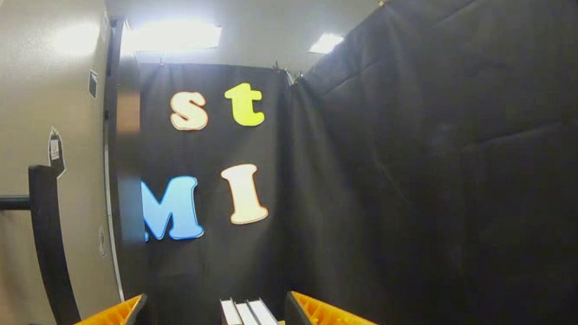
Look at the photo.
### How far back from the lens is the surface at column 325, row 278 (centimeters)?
34.2

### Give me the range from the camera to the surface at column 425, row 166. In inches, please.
9.9

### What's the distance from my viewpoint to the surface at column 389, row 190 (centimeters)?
29.4

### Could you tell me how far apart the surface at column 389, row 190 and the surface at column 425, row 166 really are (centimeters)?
5.7

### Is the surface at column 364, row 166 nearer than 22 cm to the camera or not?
No.

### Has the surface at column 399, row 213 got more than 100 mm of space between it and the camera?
Yes.

